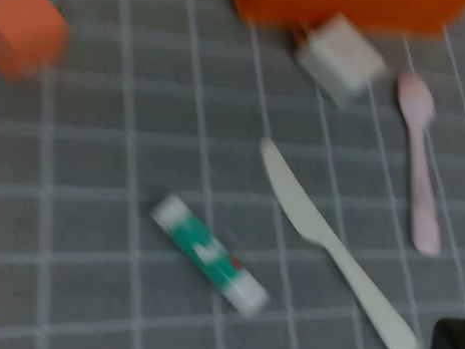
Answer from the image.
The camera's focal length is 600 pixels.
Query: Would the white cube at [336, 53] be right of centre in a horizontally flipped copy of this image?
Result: No.
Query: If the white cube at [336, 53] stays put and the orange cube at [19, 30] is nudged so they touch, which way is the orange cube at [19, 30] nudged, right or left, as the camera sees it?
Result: Right.
